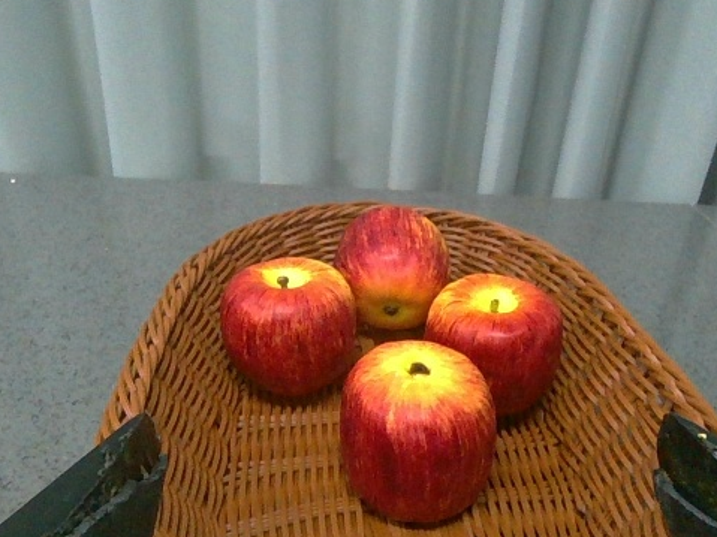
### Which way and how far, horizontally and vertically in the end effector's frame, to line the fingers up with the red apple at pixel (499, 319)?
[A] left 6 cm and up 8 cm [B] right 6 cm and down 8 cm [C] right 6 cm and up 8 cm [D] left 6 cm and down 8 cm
B

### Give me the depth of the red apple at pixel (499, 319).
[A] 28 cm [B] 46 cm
A

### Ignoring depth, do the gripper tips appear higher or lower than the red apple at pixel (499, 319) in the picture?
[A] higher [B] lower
B

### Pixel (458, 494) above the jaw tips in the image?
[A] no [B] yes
A

